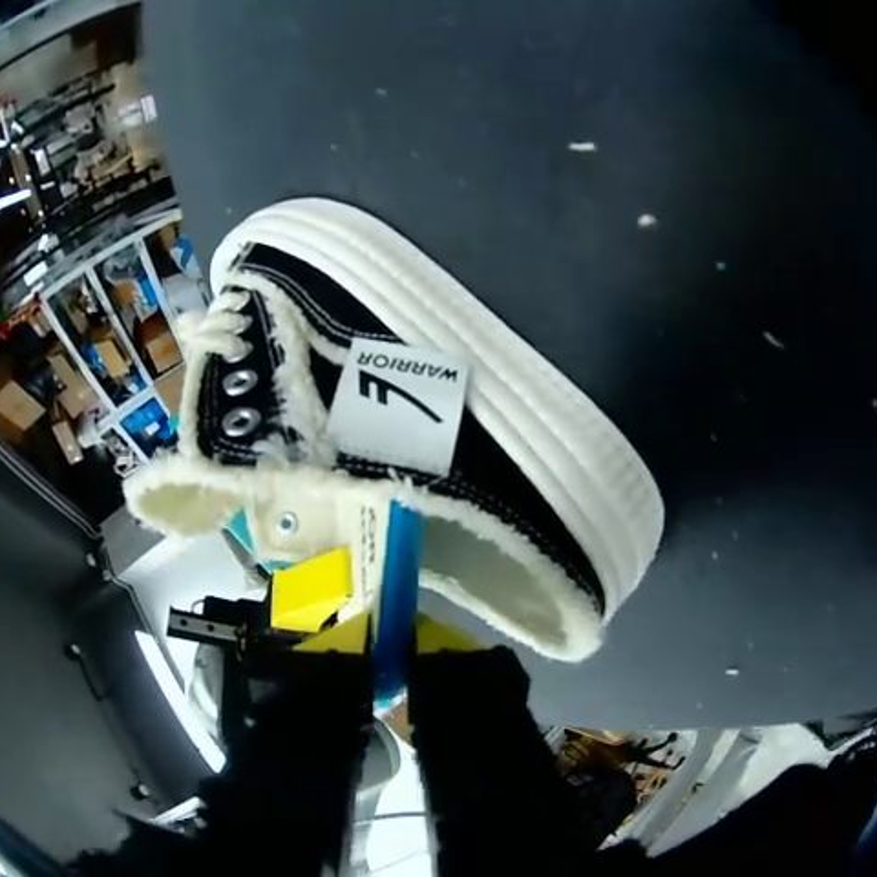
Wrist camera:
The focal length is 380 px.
Q1. Someone named the side of the shoe @ 545,519 that the white rectangular label @ 399,402 is on and got it wrong. Which side did they name, left or right?
A1. right

Q2. A tool is carried from the white rectangular label @ 399,402 straight over to the shoe @ 545,519. Does it head right or left in the picture?
A2. right

